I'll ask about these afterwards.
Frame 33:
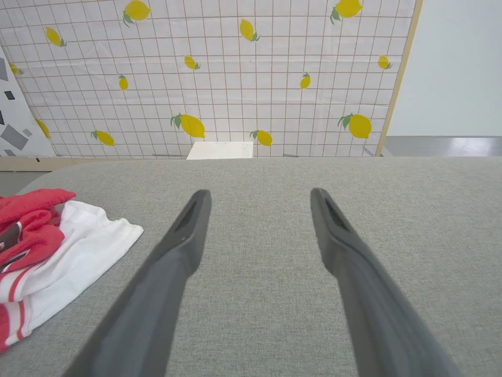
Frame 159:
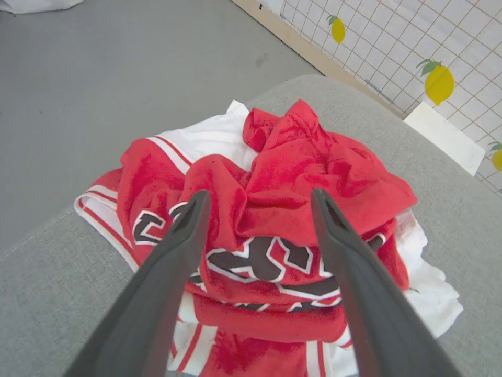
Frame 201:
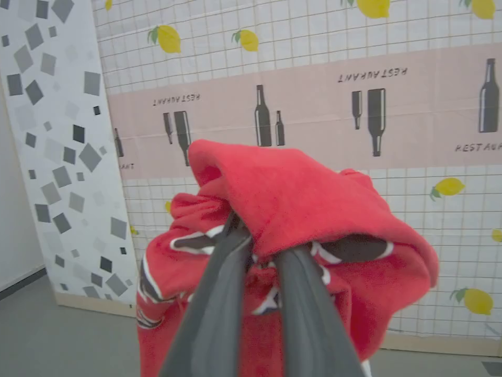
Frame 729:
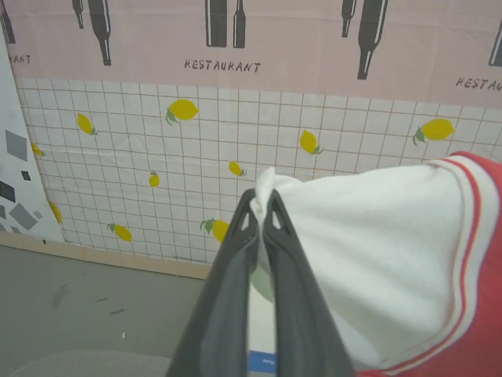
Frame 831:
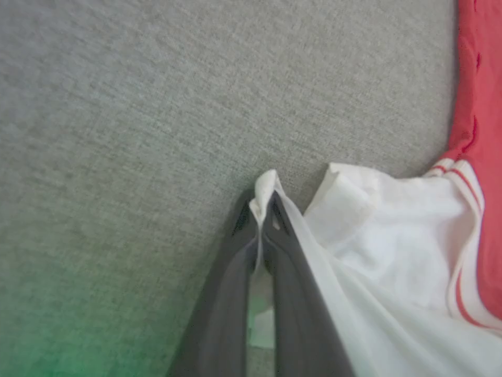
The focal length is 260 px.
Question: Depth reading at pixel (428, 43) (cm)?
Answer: 11.5

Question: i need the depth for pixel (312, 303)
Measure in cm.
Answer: 6.1

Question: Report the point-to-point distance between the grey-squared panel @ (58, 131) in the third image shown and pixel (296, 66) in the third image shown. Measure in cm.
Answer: 89.3

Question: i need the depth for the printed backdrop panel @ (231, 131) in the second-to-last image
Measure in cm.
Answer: 62.3

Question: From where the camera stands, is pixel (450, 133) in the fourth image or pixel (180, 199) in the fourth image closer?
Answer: pixel (450, 133) in the fourth image

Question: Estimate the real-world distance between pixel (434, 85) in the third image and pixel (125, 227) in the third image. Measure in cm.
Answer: 110.3

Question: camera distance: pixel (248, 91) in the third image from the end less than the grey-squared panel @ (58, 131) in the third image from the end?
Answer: yes

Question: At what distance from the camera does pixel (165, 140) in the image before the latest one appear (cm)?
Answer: 65.5

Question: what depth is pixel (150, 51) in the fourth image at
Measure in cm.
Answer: 56.0

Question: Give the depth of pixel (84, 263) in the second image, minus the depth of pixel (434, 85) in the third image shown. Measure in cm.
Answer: -45.2

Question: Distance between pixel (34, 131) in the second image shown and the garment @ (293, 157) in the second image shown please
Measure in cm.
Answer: 76.1

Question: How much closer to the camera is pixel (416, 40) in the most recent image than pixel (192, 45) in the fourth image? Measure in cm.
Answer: 43.3

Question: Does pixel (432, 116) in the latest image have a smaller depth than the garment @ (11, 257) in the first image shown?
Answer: yes

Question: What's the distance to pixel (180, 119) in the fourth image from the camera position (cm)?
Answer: 62.4

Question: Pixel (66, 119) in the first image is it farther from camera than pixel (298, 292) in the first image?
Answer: yes

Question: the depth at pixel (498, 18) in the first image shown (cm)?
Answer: 80.4

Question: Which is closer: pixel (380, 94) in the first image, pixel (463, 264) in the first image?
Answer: pixel (463, 264) in the first image

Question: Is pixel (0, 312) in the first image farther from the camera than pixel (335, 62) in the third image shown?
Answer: no

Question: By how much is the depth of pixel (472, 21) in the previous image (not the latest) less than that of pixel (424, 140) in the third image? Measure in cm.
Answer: 20.8

